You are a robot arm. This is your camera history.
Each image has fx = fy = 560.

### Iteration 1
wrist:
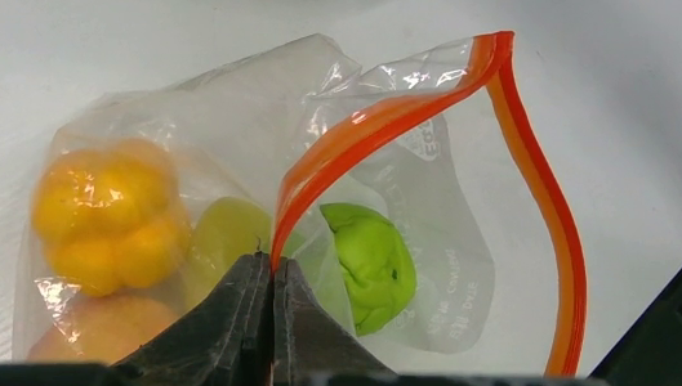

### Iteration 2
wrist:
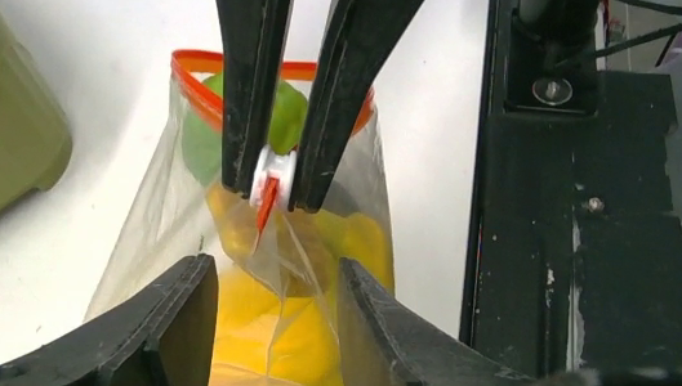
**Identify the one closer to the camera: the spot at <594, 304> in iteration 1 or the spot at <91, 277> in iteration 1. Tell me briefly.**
The spot at <91, 277> in iteration 1 is closest.

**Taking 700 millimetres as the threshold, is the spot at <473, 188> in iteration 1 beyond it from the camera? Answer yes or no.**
No

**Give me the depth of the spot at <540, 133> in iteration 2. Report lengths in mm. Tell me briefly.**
Its depth is about 455 millimetres.

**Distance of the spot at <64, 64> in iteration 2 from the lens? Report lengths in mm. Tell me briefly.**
Roughly 551 millimetres from the viewpoint.

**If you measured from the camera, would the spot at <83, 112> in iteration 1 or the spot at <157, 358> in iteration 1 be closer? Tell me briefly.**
That's the spot at <157, 358> in iteration 1.

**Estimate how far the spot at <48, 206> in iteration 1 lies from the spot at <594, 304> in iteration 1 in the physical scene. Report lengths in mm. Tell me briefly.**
Around 381 millimetres, point to point.

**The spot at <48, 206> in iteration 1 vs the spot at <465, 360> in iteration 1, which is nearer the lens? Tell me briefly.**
The spot at <48, 206> in iteration 1.

